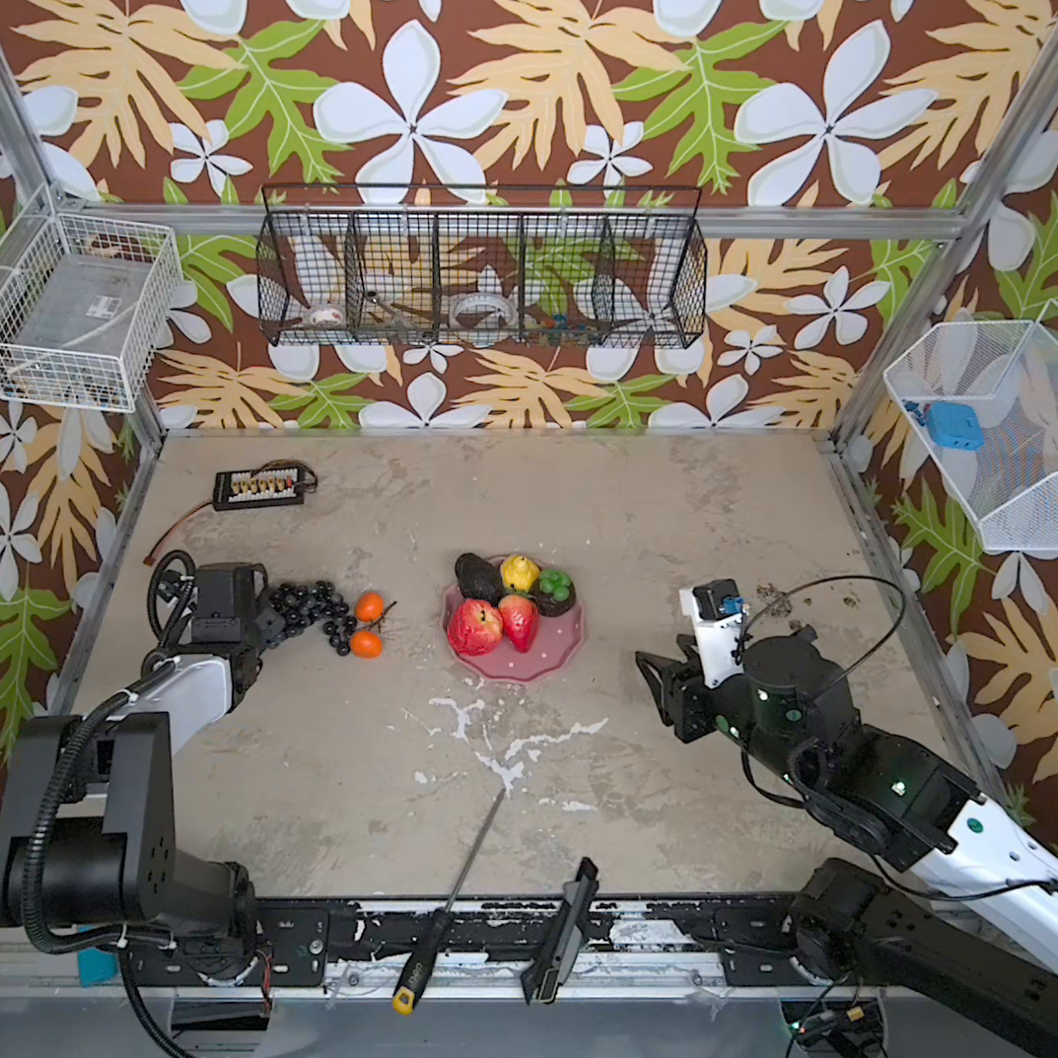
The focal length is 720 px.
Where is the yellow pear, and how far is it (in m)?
(521, 573), 0.986 m
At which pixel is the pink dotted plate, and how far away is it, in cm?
(558, 638), 97.0 cm
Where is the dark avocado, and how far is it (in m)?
(475, 579), 0.974 m
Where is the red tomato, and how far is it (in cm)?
(472, 626), 90.7 cm
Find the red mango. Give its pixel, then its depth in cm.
(520, 617), 93.5 cm
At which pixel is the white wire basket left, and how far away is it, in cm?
(57, 307), 87.1 cm
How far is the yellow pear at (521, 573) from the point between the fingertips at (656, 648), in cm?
27.0
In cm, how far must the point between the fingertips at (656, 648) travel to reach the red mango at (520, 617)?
22.3
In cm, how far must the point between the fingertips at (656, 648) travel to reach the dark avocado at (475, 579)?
29.3
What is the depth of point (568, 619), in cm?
97.6
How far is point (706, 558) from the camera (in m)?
1.081
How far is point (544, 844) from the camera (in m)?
0.823
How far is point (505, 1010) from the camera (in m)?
0.722
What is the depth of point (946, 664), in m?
1.010
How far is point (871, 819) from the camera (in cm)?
50.9
